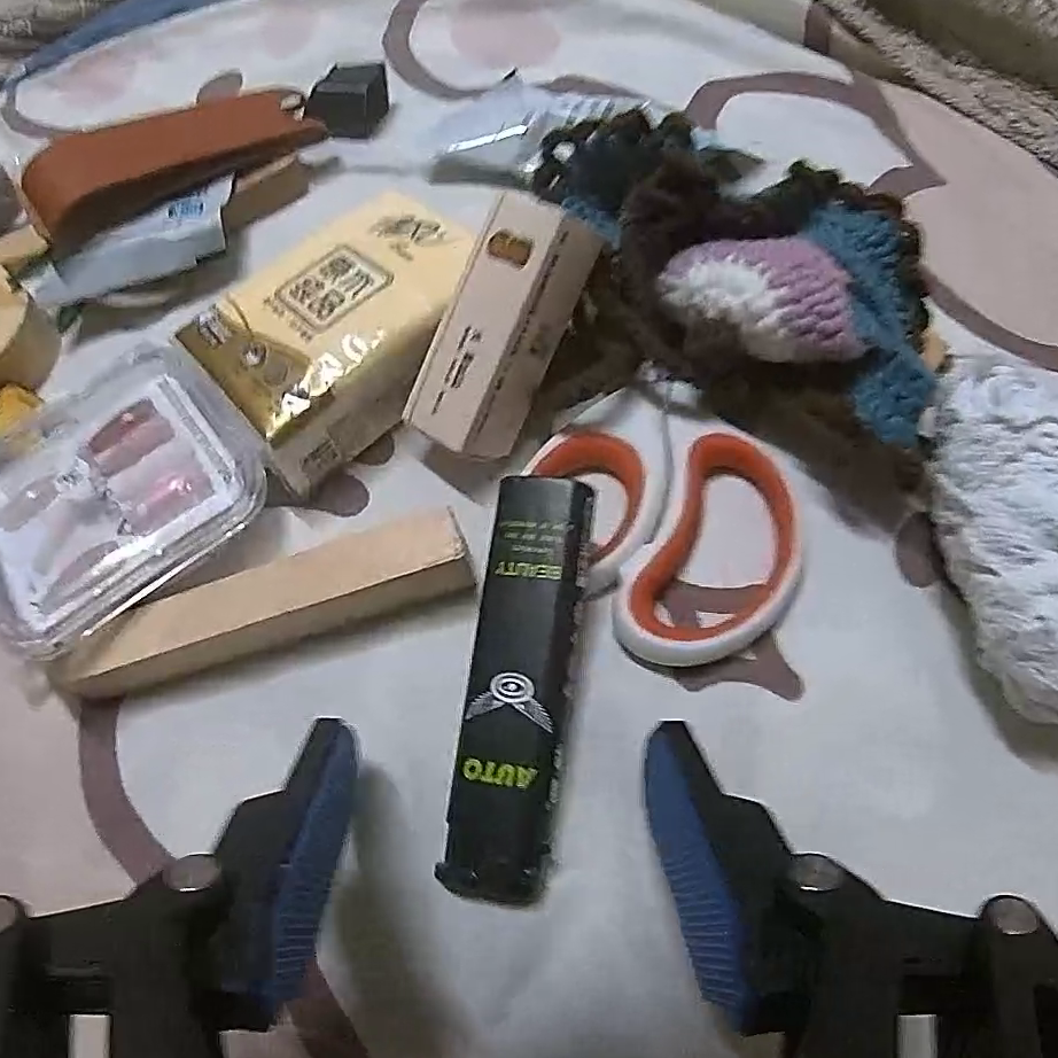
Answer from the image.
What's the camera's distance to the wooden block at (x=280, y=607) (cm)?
About 13.5 centimetres from the camera.
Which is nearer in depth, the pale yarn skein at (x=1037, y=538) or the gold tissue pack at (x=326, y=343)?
The pale yarn skein is closer.
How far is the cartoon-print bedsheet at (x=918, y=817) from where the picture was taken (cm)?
Looks like 11.6 centimetres.
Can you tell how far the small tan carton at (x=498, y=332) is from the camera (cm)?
Its depth is about 13.7 centimetres.
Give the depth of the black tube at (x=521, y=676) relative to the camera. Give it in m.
I'd estimate 0.125 metres.
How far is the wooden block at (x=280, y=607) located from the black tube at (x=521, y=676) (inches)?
Roughly 1.9 inches.
